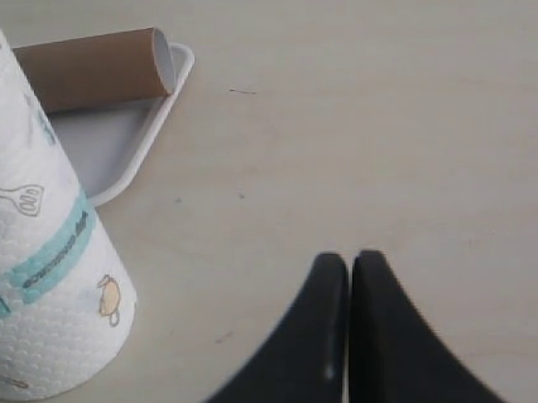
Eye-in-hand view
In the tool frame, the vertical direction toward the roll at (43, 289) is down.
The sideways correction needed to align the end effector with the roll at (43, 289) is 124 millimetres left.
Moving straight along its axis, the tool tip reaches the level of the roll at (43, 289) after 116 millimetres.
